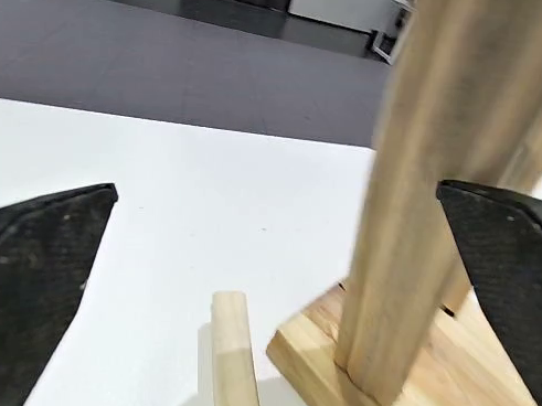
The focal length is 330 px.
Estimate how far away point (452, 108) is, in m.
0.09
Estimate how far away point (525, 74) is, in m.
0.08
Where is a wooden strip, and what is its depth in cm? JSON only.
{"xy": [232, 383], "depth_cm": 16.5}
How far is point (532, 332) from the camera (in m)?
0.06
